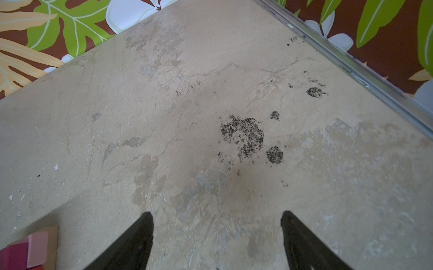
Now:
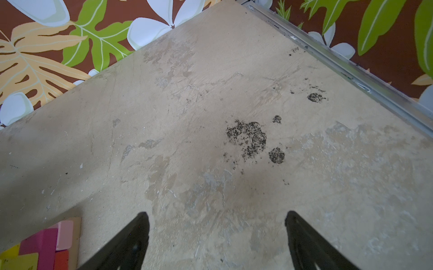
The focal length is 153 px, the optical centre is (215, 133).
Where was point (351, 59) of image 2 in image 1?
[348, 51]
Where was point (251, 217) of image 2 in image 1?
[248, 222]
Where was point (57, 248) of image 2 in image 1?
[28, 265]
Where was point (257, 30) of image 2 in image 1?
[253, 15]
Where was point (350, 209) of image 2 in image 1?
[350, 211]
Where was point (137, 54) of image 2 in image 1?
[118, 38]
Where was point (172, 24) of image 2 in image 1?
[158, 5]
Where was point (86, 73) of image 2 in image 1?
[59, 59]
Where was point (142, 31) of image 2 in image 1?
[124, 11]
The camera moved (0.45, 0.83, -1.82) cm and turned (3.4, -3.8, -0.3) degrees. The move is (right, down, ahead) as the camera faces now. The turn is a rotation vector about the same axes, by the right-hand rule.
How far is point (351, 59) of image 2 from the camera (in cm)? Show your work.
In image 1: (348, 51)
Lens distortion: small, but non-square pixels can throw off triangulation
Depth by eye: about 27.3 cm
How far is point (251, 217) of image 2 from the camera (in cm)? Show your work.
In image 1: (248, 222)
Lens distortion: small, but non-square pixels can throw off triangulation
Depth by eye: about 16.6 cm
